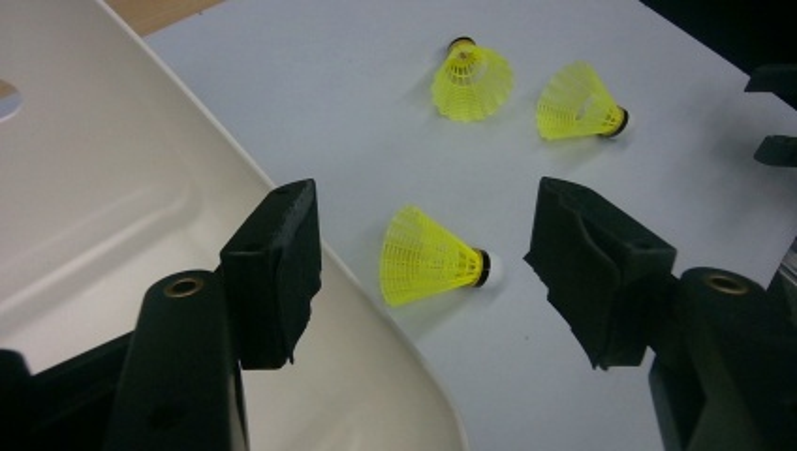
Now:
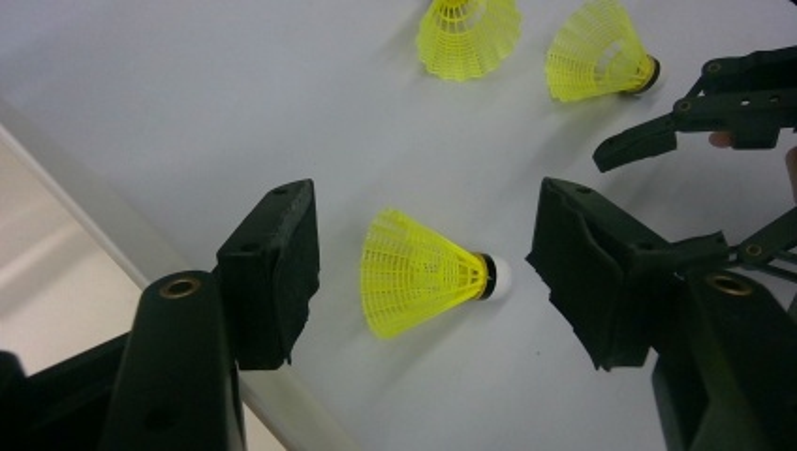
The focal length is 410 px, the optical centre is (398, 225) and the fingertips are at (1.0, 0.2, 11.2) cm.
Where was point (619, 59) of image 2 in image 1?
[594, 108]
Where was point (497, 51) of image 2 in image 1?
[495, 99]
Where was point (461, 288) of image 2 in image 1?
[460, 275]
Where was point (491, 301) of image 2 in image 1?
[485, 289]
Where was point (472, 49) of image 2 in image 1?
[476, 98]
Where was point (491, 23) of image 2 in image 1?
[491, 79]
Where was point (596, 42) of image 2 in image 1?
[576, 95]
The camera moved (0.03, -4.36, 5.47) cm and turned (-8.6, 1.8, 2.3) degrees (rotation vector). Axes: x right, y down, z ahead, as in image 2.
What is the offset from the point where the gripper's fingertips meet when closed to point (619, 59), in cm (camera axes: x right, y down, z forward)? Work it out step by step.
Same point in image 1: (594, 108)
Lens distortion: small
Without the rotation = (594, 108) rotated by (8.6, -1.8, -2.3) degrees = (583, 32)
Parallax in x = 583 − 619 = -36 px
Pixels from centre = 583 − 398 = 185 px
Depth = (focal length × move right − pixels from centre × move ahead) ÷ parallax = (410 × 0.03 − 185 × 5.47) ÷ (-36) = (12.3 − 1011.95) ÷ (-36) = -999.65 ÷ (-36) = 27.8 cm
Right of the camera ≈ 15.2 cm
Down from the camera ≈ -11.4 cm
Offset = (right, down, depth) − fingertips = (15.2, -11.4, 27.8) − (1.0, 0.2, 11.2) = (14.2, -11.6, 16.6) cm
If I closed now, would that point be between the fingertips? no
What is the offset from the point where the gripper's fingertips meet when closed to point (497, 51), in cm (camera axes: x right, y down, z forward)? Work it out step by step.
Same point in image 1: (495, 99)
Lens distortion: small
Without the rotation = (495, 99) rotated by (8.6, -1.8, -2.3) degrees = (480, 25)
Parallax in y = 25 − 51 = -26 px
Pixels from centre = 25 − 225 = -200 px
Depth = (focal length × move down − pixels from centre × move ahead) ÷ parallax = (410 × (-4.36) − (-200) × 5.47) ÷ (-26) = (-1787.6 − (-1094)) ÷ (-26) = -693.6 ÷ (-26) = 26.7 cm
Right of the camera = (x − centre x) × depth ÷ focal length = (497 − 398) × 26.7 ÷ 410 = 6.4 cm
Down from the camera = (y − centre y) × depth ÷ focal length = (51 − 225) × 26.7 ÷ 410 = -11.3 cm
Offset = (right, down, depth) − fingertips = (6.4, -11.3, 26.7) − (1.0, 0.2, 11.2) = (5.4, -11.5, 15.5) cm
If I closed now, would that point be between the fingertips? no
